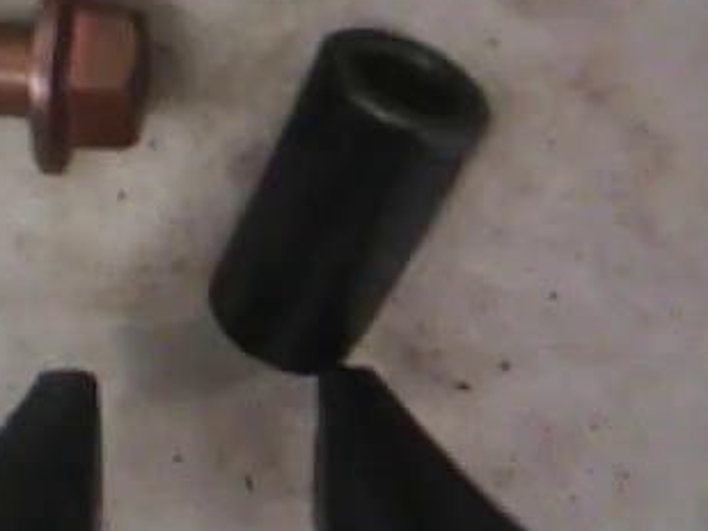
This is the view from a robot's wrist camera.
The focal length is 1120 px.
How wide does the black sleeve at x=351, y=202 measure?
About 0.019 m, judging by the image.
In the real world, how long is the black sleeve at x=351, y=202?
around 0.040 m
